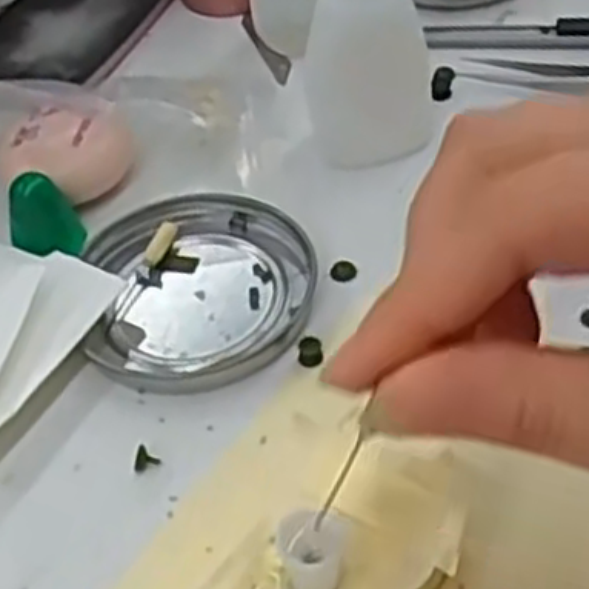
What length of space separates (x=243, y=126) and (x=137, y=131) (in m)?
0.040

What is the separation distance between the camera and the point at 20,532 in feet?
0.962

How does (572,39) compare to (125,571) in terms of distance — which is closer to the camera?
(125,571)

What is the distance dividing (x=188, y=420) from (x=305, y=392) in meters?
0.035

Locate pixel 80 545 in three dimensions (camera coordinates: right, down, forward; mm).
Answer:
(-57, 66, 289)

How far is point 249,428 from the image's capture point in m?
0.309

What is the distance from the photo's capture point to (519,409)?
0.603 ft

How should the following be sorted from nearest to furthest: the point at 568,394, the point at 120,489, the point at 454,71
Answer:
the point at 568,394, the point at 120,489, the point at 454,71

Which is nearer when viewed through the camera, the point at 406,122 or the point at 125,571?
the point at 125,571

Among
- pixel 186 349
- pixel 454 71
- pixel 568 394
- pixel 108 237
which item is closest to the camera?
pixel 568 394

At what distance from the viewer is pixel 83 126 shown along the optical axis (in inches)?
15.28

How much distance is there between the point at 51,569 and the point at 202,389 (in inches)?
2.59

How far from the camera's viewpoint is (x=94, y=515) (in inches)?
11.59

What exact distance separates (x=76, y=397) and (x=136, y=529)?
0.050m

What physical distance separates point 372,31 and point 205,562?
0.182 m

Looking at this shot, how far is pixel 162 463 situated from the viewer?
0.994 feet

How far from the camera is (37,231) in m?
0.359

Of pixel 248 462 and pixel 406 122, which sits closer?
pixel 248 462

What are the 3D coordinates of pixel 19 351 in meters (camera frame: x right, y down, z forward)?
(-0.080, 0.016, 0.312)

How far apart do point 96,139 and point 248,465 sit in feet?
0.489

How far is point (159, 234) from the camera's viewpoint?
0.363 m

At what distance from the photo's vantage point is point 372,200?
0.372 m

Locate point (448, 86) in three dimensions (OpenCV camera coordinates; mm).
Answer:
(60, -81, 411)
